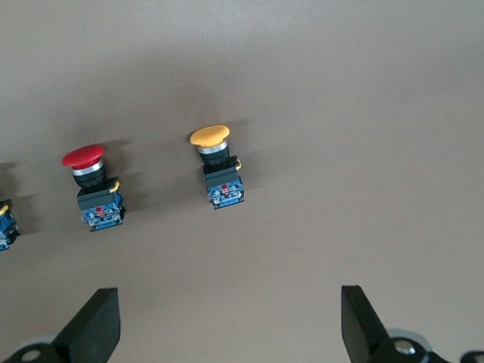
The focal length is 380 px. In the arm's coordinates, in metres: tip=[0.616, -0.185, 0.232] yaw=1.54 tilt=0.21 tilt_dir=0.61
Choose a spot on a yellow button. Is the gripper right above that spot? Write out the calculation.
Yellow button: at (219, 165)
Spot straight below the gripper: (213, 156)
Error right in the picture: about 0.005 m
Error up in the picture: about -0.011 m
Picture right, in the arm's axes = (cos(yaw), sin(yaw)) = (cos(1.54), sin(1.54)) = (0.031, 1.000)
Picture up, in the arm's axes = (-sin(yaw), cos(yaw)) = (-1.000, 0.031)
Move = error right * picture right + error up * picture up = 0.005 * (0.031, 1.000) + (-0.011) * (-1.000, 0.031) = (0.011, 0.005) m
Goal = tip + move = (0.616, -0.185) + (0.011, 0.005) = (0.627, -0.180) m
Distance to move = sqrt(0.011^2 + 0.005^2) = 0.012 m
Lined up (within 0.02 m)? 0.012 < 0.02, so yes
